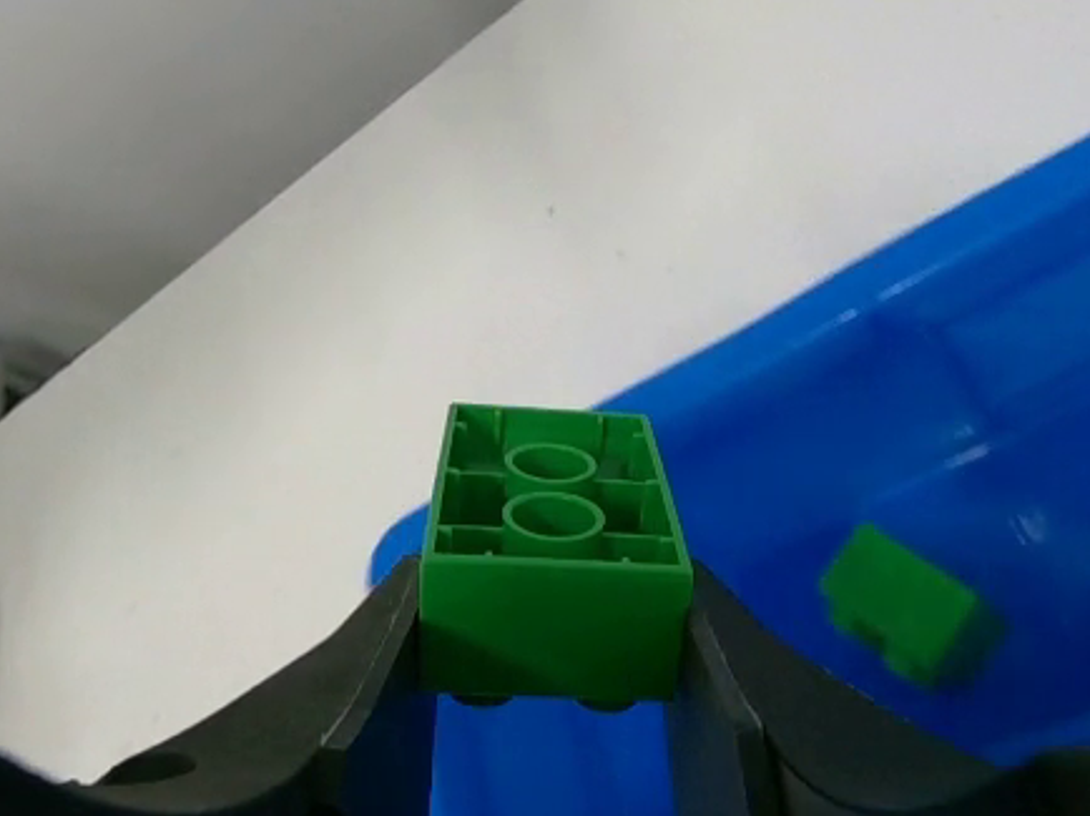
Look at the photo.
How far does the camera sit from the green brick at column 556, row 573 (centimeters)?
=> 12.0 centimeters
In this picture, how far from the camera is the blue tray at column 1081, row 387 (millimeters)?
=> 243 millimeters
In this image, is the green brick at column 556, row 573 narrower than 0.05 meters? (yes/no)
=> yes
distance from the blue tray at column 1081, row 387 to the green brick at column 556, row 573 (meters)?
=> 0.180 meters
